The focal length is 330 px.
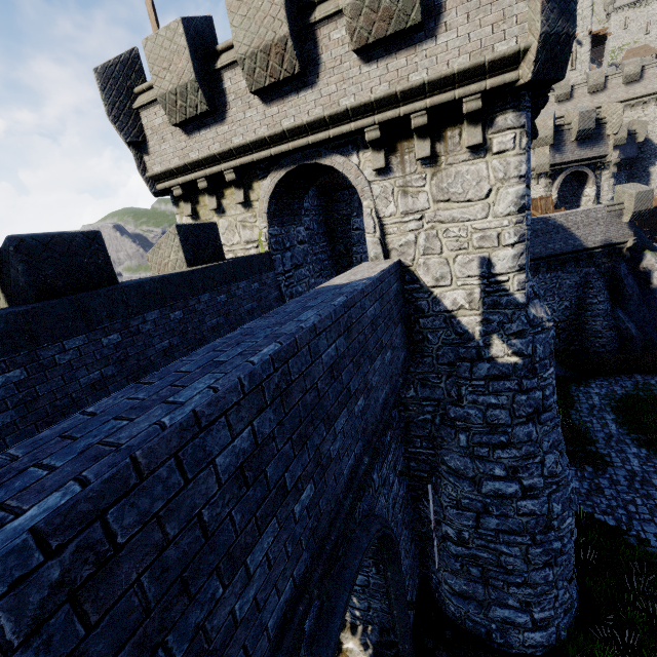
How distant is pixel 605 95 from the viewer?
36.0 m

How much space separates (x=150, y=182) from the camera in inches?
386

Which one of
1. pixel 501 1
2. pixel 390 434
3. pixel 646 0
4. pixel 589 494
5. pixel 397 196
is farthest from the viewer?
pixel 646 0

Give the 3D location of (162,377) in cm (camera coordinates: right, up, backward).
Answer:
(-143, -42, -282)

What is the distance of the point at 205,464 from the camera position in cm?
228

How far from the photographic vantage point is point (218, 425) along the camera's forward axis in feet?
7.86

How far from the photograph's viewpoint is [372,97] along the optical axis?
22.2 ft

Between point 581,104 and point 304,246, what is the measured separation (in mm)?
45032

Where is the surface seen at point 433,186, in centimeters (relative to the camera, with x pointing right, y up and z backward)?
(235, 318, -735)

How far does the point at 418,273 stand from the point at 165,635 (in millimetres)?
7626

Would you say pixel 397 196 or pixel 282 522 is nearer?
pixel 282 522

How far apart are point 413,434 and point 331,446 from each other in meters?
6.32

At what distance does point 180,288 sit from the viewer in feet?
21.4

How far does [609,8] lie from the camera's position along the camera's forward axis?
73.8 metres

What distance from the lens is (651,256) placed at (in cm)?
2302

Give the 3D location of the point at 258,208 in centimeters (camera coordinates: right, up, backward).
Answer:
(-196, 334, -916)

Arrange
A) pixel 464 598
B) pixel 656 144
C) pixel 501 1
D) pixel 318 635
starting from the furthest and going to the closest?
pixel 656 144 → pixel 464 598 → pixel 501 1 → pixel 318 635

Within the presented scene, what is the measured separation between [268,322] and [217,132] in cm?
698

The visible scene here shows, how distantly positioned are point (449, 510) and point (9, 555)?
33.1 ft

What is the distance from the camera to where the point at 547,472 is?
27.0 feet

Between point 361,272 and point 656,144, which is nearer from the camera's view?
point 361,272

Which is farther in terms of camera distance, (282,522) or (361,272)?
(361,272)

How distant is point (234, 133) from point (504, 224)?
681cm
